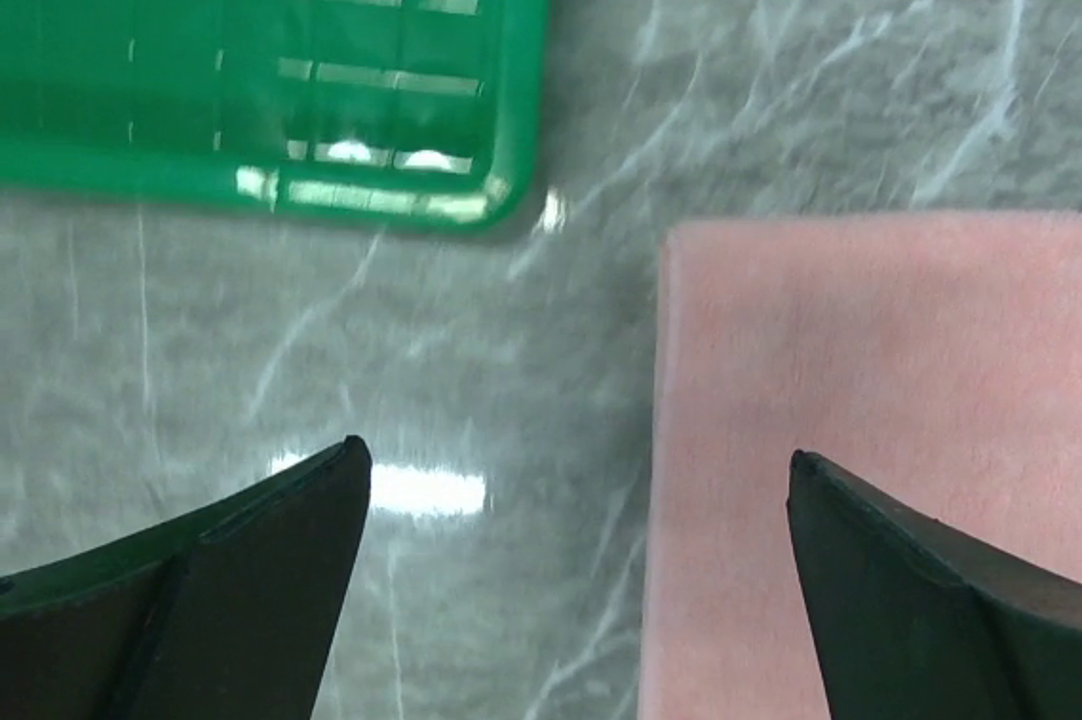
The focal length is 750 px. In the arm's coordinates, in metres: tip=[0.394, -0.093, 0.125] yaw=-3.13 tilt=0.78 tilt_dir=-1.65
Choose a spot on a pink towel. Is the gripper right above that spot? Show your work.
Pink towel: pixel (1008, 369)
Where the gripper would land: (563, 391)
Error right in the image ≈ 0.160 m
Error up in the image ≈ 0.009 m
Image right, in the arm's axes = (cos(yaw), sin(yaw)) = (cos(-3.13), sin(-3.13)) = (-1.000, -0.012)
Image up, in the arm's axes = (-sin(yaw), cos(yaw)) = (0.012, -1.000)
Move = error right * image right + error up * image up = 0.160 * (-1.000, -0.012) + 0.009 * (0.012, -1.000) = (-0.160, -0.011) m
Goal = tip + move = (0.394, -0.093) + (-0.160, -0.011) = (0.234, -0.104) m
Distance to move = sqrt((-0.160)^2 + (-0.011)^2) = 0.160 m
Lined up (within 0.02 m)? 0.160 >= 0.02, so no
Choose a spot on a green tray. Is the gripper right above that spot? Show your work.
Green tray: pixel (324, 65)
Where the gripper would land: (563, 391)
Error right in the image ≈ -0.077 m
Error up in the image ≈ 0.107 m
Image right, in the arm's axes = (cos(yaw), sin(yaw)) = (cos(-3.13), sin(-3.13)) = (-1.000, -0.012)
Image up, in the arm's axes = (-sin(yaw), cos(yaw)) = (0.012, -1.000)
Move = error right * image right + error up * image up = -0.077 * (-1.000, -0.012) + 0.107 * (0.012, -1.000) = (0.078, -0.106) m
Goal = tip + move = (0.394, -0.093) + (0.078, -0.106) = (0.472, -0.199) m
Distance to move = sqrt(0.078^2 + (-0.106)^2) = 0.132 m
Lined up (within 0.02 m)? 0.132 >= 0.02, so no
